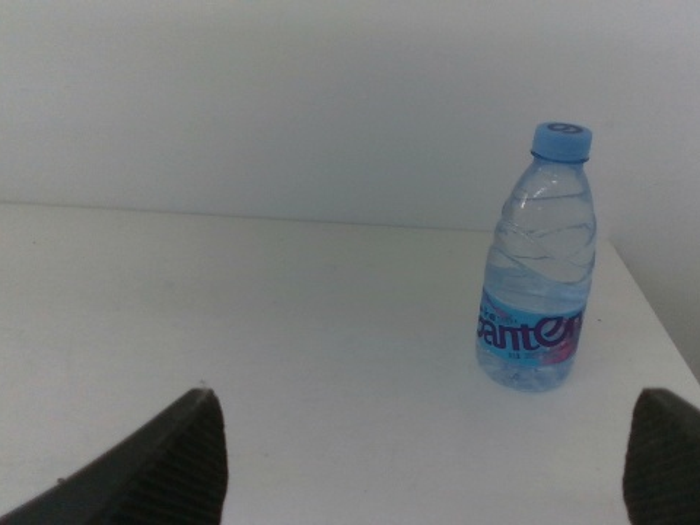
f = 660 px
Please report the distance between the lens and the surface at (64, 432). In centimetres, please.
Answer: 36.6 centimeters
depth from camera for the surface at (101, 452)
In centimetres, please.
Answer: 35.5 centimeters
I want to know how far the surface at (129, 286) is from the surface at (73, 311). In centimetres, please.
Answer: 4.6 centimeters
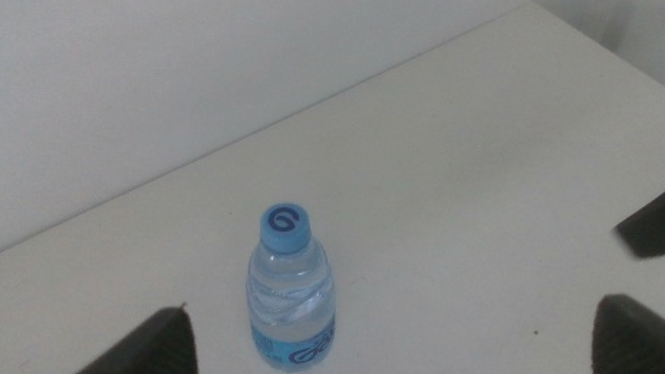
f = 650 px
Please report the distance between the lens and the surface at (2, 281). In centimetres, please.
Answer: 60.1 centimeters
depth from camera for the surface at (32, 227)
In centimetres, please.
Answer: 62.1 centimeters
I want to know how far the surface at (464, 322) is from the surface at (533, 358). In centimetres, please.
Answer: 6.4 centimeters
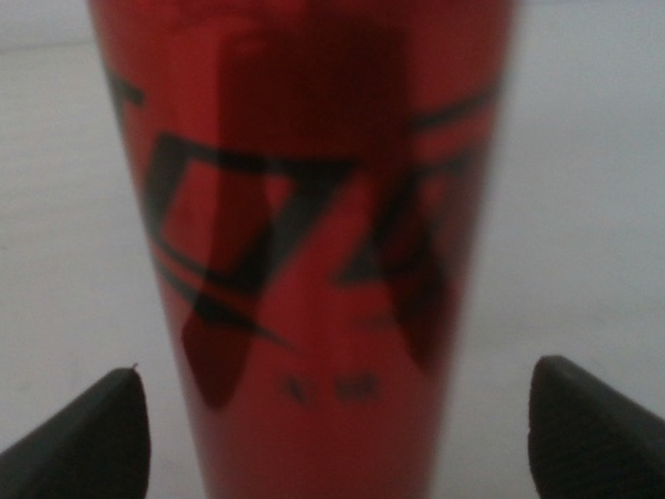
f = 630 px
Please report the distance between the lens and the surface at (456, 424). In centimetres, please.
Answer: 19.1 centimeters
depth from camera for the surface at (315, 337)
In centimetres, please.
Answer: 21.5 centimeters
I want to know how far the surface at (315, 337) is from the surface at (276, 266). In centimetres, please.
Answer: 3.5 centimeters
